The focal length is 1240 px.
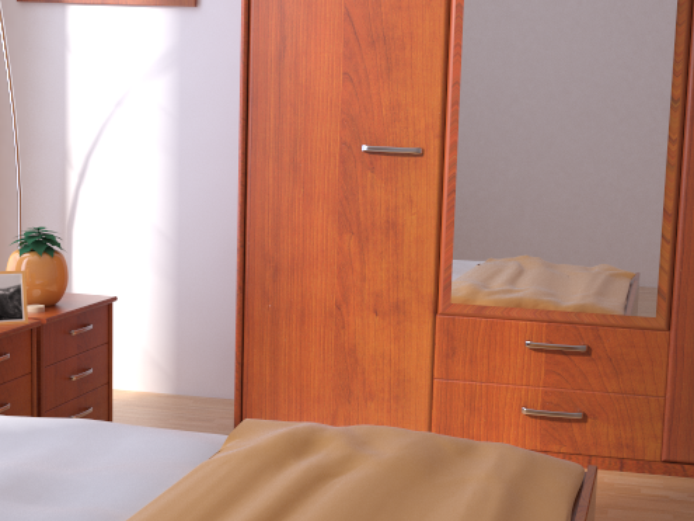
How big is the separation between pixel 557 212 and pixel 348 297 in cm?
67

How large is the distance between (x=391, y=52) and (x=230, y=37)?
0.81 m

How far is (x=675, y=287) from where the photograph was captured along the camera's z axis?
3485mm

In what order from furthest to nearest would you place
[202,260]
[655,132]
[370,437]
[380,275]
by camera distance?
1. [202,260]
2. [380,275]
3. [655,132]
4. [370,437]

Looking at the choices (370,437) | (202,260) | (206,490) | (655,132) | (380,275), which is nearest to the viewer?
(206,490)

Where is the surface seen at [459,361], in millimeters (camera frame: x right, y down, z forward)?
(334, 300, 3674)

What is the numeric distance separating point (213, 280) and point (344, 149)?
88 cm

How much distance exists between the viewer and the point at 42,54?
4397 mm

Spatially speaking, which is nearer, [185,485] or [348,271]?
[185,485]

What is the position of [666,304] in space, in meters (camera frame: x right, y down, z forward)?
(0.91, 0.12, 3.49)

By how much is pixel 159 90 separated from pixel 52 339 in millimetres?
1155

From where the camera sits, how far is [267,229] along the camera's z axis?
3.77 m

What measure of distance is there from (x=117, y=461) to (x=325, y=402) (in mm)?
1326

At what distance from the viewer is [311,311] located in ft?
12.4

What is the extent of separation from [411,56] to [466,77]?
17 cm

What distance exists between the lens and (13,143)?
446cm

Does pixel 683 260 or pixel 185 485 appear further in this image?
pixel 683 260

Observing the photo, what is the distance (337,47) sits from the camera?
366 cm

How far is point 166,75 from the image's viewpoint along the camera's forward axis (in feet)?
14.1

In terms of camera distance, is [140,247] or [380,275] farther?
[140,247]

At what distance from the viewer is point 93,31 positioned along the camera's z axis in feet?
14.2

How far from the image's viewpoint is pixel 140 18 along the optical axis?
14.1 ft

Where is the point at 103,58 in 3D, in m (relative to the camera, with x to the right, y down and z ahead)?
(-0.83, -0.69, 4.34)
